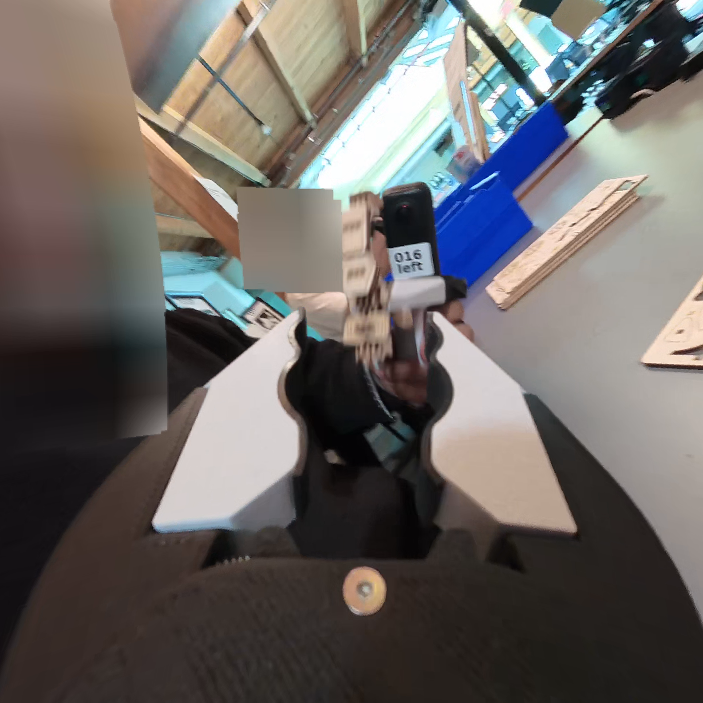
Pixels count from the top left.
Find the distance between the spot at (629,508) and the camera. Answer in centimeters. Approx. 6.3 centimeters
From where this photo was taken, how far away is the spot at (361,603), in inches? Approx. 2.1 inches
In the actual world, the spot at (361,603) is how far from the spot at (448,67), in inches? Approx. 66.6 inches
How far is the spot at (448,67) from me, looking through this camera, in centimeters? Approx. 129.1 centimeters
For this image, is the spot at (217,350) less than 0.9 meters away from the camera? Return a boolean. True
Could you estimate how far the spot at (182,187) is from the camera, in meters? Approx. 1.994 meters
